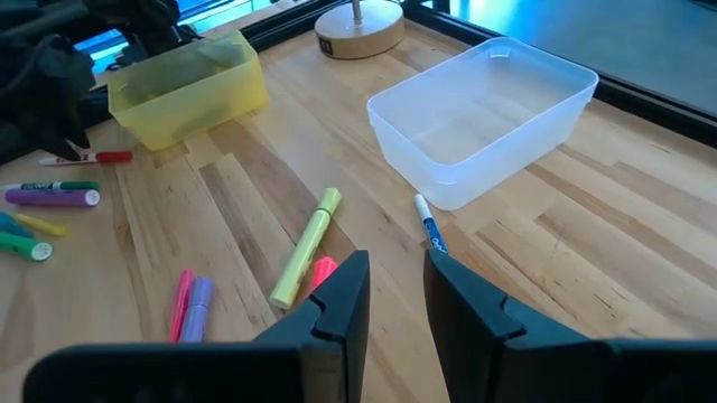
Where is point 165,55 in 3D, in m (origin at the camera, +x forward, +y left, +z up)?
(0.507, 0.285, 0.206)

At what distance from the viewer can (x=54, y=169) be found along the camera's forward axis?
0.47 m

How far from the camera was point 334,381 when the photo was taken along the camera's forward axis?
0.05 metres

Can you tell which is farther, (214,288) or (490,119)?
(490,119)

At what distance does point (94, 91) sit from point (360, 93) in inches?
16.69

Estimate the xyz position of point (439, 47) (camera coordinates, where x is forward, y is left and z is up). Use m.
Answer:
(0.530, -0.108, 0.225)

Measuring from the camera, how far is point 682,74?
1.77 m

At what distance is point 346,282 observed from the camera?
81 millimetres

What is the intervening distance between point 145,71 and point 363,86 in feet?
1.02

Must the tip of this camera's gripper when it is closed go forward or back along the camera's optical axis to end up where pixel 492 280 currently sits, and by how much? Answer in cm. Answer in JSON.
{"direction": "forward", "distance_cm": 17.2}

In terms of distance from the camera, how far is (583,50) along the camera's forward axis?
2.06m

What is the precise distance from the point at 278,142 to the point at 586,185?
33.2 centimetres

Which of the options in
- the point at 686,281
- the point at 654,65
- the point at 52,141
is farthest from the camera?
the point at 654,65

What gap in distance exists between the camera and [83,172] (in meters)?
0.46

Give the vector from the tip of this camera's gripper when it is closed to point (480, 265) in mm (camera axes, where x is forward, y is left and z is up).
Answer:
(183, -81, -34)

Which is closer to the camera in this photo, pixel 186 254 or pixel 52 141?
pixel 186 254

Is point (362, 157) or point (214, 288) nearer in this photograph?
point (214, 288)

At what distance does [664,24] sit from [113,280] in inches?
113.89

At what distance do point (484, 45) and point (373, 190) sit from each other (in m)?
0.20

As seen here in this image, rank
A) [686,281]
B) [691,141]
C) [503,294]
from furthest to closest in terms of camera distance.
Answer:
[691,141] > [686,281] > [503,294]

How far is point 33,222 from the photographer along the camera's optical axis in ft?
1.31

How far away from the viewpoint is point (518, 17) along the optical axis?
2.42 meters

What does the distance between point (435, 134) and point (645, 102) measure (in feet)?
0.70

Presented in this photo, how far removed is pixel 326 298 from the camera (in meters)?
0.07

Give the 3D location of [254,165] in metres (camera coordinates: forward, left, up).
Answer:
(0.418, 0.129, 0.041)

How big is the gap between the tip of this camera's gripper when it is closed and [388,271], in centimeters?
19.7

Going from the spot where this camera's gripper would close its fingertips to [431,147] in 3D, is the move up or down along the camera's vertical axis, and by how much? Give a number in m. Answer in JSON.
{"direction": "up", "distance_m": 0.076}
